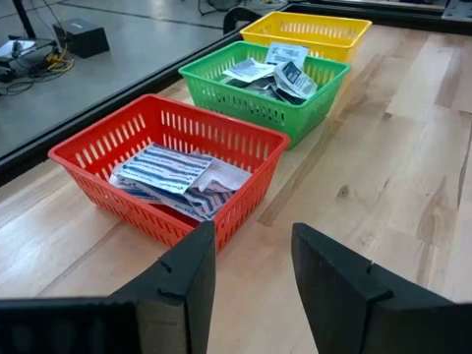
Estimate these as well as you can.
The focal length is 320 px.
Input: Is it an upward or downward move in the gripper's image to point at the green basket seen at x=275, y=114?
Output: Up.
Input: Would moving the gripper 9 cm in its pointing direction leave it still before the green basket seen at x=275, y=114? True or false?
Output: True.
Input: Sideways, where's the green basket seen at x=275, y=114 compared to the fingertips?
Output: Right: 3.5 cm.
Input: How far do I need to slide sideways to line up with the red basket seen at x=163, y=122?
Output: Left: 7.2 cm.
